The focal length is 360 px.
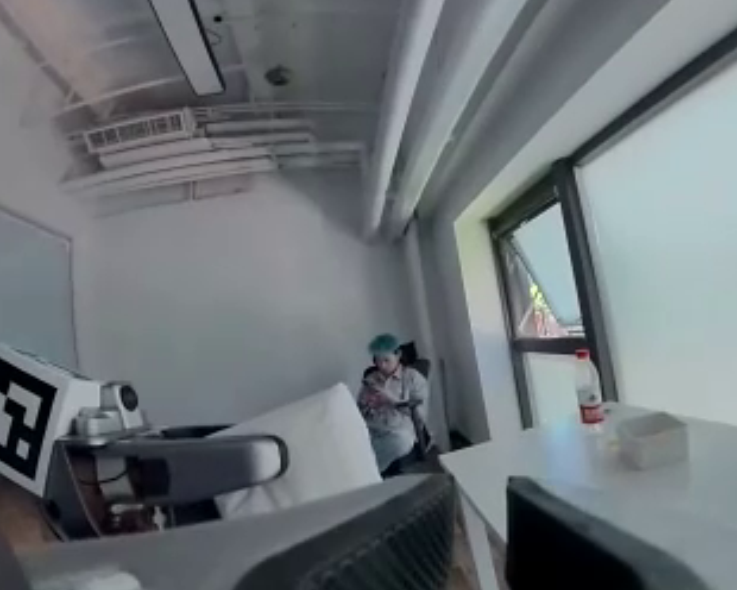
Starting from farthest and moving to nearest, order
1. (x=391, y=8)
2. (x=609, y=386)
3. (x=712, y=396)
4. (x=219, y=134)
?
(x=219, y=134), (x=391, y=8), (x=609, y=386), (x=712, y=396)

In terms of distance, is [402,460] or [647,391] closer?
[647,391]

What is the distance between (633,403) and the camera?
1.237 meters

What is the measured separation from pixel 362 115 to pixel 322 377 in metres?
2.321

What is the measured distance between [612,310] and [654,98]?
0.902 m

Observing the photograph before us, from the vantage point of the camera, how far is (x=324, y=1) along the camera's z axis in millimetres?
2014

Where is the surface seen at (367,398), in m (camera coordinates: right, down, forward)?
(-0.024, 0.659, 2.312)

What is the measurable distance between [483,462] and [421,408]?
140.5 centimetres

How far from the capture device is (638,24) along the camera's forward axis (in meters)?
0.613

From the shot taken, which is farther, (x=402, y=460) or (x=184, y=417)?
(x=184, y=417)

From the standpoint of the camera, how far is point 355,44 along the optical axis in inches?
94.69

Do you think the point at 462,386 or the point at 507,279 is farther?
the point at 462,386

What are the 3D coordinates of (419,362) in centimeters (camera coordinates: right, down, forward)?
(34.1, 47.2, 247.7)

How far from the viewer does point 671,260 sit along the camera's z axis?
97.1 cm

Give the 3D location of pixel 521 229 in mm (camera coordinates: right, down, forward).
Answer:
(944, -422, 2099)

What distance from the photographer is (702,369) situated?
87.0 cm

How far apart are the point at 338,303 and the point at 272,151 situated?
1371 millimetres

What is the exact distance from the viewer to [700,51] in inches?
24.74

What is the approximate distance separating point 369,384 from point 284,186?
1.985 m

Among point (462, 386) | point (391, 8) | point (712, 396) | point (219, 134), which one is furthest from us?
point (219, 134)

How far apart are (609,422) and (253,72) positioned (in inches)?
124.18

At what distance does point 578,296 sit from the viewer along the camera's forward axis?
1.423m

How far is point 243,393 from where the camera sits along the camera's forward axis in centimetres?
313.0
